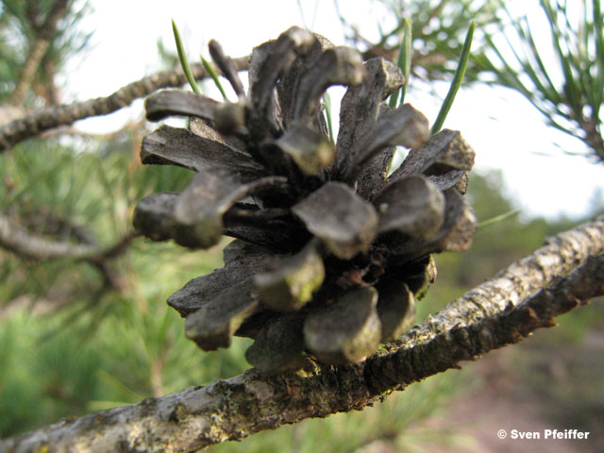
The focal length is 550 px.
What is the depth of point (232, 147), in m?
0.076
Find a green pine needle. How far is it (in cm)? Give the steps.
Position in the image: (455, 81)
Opposite edges: (433, 134), (475, 20)
Size in pixels = √((475 − 433)² + (134 − 20)²) = 121 px
Physical size ≈ 1.8 cm
Depth = focal length × physical size ÷ size in pixels = 550 × 1.8 ÷ 121 = 8.2 cm
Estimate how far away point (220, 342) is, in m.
0.064
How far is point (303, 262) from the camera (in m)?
0.059
